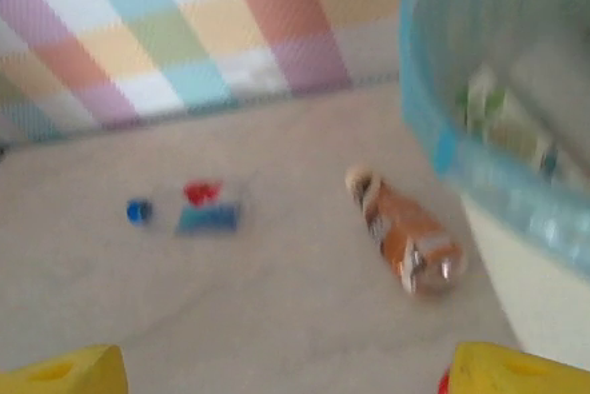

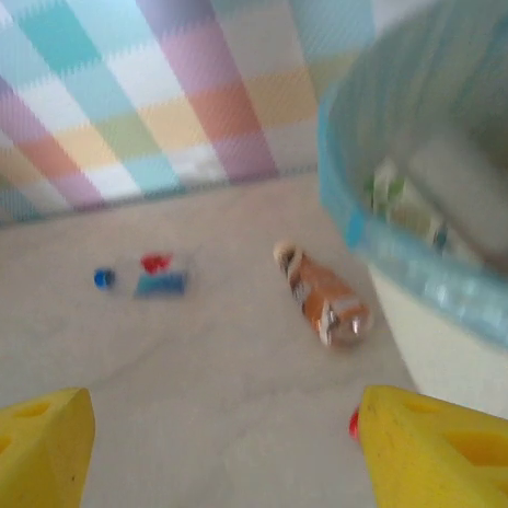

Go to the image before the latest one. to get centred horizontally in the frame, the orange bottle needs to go left.
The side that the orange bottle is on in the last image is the right.
